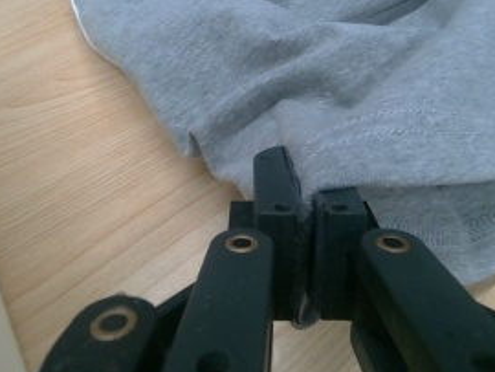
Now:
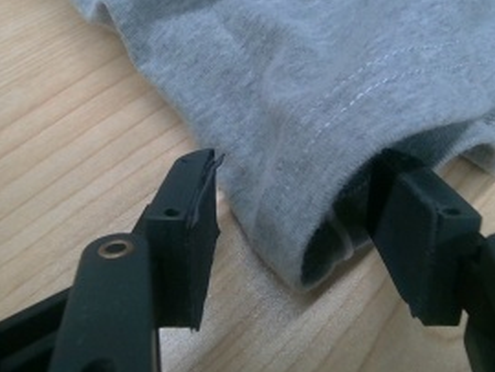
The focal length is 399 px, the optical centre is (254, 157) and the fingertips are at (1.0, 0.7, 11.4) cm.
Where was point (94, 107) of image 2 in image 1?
[183, 219]
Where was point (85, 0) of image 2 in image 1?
[184, 139]
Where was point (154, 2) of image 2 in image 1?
[225, 124]
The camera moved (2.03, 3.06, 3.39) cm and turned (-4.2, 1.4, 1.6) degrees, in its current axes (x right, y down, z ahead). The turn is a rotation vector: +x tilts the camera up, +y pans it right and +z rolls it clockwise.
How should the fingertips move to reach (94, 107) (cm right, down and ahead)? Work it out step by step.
In image 1: (183, 219)
Lens distortion: small
With the camera's turn undone = (183, 219) rotated by (4.2, -1.4, -1.6) degrees = (175, 192)
Disparity in y = 192 - 107 = 85 px
Pixels from centre = 192 - 157 = 35 px
Depth = (focal length * move down - pixels from centre * move ahead) / disparity = (399 * 3.06 - 35 * 3.39) / 85 = (1220.94 - 118.65) / 85 = 1102.29 / 85 = 13.0 cm
Right of the camera = (x - centre x) * depth / focal length = (94 - 254) * 13.0 / 399 = -5.2 cm
Down from the camera = (y - centre y) * depth / focal length = (107 - 157) * 13.0 / 399 = -1.6 cm
From the fingertips = (right, down, depth) - fingertips = (-5.2, -1.6, 13.0) - (1.0, 0.7, 11.4) = (-6.2, -2.3, 1.6) cm
Would the fingertips close on that exact spot? no
